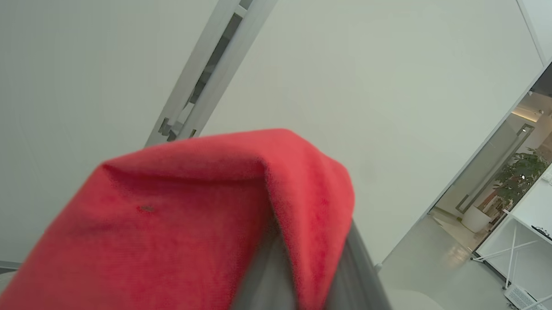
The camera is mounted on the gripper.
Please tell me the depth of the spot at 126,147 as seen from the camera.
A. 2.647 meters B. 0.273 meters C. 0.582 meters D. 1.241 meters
C. 0.582 meters
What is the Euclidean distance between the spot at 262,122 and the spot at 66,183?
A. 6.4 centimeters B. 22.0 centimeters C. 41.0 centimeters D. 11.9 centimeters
C. 41.0 centimeters
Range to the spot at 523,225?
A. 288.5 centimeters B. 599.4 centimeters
A. 288.5 centimeters
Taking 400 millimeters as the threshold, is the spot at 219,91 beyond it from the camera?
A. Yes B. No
A. Yes
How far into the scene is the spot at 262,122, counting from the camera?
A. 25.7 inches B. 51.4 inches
A. 25.7 inches
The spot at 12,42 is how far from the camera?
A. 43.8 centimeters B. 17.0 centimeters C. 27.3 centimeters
A. 43.8 centimeters
